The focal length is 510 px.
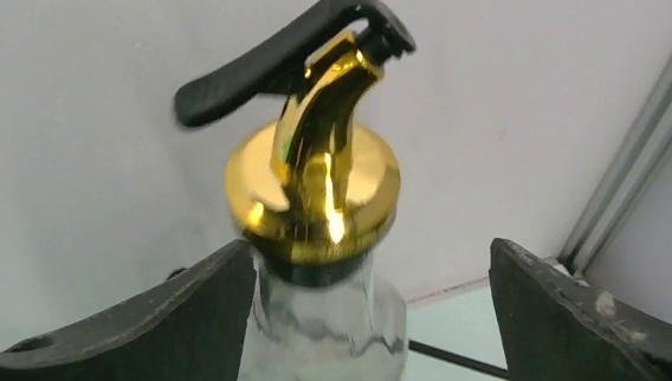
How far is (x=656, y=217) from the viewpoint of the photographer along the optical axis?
0.469 m

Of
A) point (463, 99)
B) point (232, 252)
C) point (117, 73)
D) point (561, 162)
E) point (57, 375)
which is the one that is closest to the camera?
point (57, 375)

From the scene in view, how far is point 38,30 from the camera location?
0.233 meters

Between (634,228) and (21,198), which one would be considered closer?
(21,198)

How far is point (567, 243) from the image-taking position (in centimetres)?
57.2

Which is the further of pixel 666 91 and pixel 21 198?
pixel 666 91

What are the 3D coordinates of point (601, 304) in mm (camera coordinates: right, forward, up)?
(49, 91, -21)

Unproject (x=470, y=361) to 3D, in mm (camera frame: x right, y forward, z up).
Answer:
(132, 488, -168)

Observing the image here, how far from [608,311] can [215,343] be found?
0.081 meters

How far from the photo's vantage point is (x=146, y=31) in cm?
24.7

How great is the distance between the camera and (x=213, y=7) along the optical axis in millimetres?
249

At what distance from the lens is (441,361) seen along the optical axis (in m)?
0.488

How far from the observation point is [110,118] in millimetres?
276

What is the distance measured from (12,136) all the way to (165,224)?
0.107 m

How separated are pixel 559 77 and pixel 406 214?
0.528ft

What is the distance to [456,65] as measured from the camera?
32.5 cm

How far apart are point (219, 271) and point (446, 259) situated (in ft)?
1.364

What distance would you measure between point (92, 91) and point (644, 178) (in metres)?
0.460

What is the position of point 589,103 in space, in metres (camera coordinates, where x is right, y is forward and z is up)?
(0.206, 0.398, 0.071)

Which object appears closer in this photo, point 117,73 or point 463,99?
point 117,73

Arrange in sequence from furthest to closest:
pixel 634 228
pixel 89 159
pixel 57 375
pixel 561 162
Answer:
pixel 634 228 > pixel 561 162 > pixel 89 159 > pixel 57 375

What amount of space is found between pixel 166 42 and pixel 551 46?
24.7 cm

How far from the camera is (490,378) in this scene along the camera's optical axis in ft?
1.563
